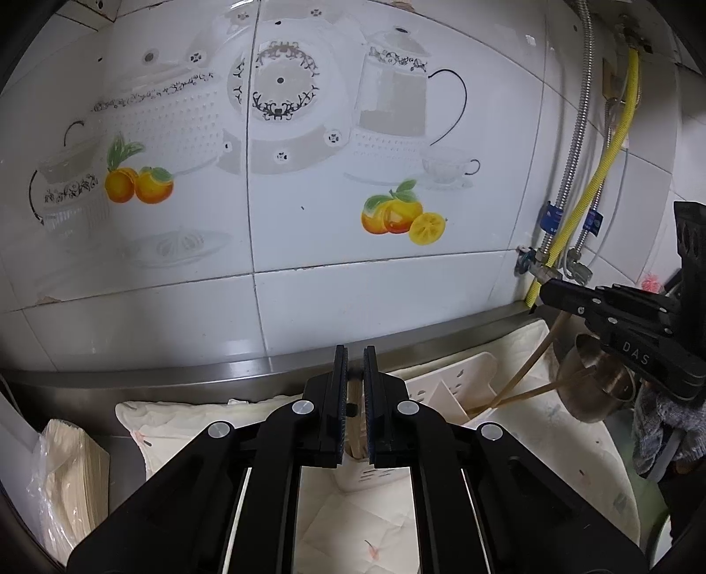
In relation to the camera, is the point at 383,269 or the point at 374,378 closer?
the point at 374,378

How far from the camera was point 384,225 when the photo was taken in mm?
255

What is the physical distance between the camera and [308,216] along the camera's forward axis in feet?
0.732

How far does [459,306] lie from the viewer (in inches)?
14.62

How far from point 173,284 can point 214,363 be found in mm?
110

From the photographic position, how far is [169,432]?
23.6cm

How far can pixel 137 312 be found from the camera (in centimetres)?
20.4

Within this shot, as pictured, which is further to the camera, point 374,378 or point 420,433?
point 374,378

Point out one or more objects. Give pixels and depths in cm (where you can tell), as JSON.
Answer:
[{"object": "white quilted cloth", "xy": [552, 442], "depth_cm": 30.1}, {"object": "steel cup", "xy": [596, 380]}, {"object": "white plastic utensil holder", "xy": [446, 391], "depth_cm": 27.0}]

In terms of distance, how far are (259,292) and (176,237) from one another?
95 mm

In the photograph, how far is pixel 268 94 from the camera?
0.508 ft

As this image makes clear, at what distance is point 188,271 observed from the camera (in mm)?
207

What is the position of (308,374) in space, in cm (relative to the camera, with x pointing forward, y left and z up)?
(29.2, 5.3, -10.0)

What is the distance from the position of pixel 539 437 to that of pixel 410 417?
0.424m

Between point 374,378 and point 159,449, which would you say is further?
point 159,449

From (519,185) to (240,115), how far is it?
1.054 feet

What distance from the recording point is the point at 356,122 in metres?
0.191

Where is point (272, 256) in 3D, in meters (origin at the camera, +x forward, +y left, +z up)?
(0.232, 0.074, 0.025)
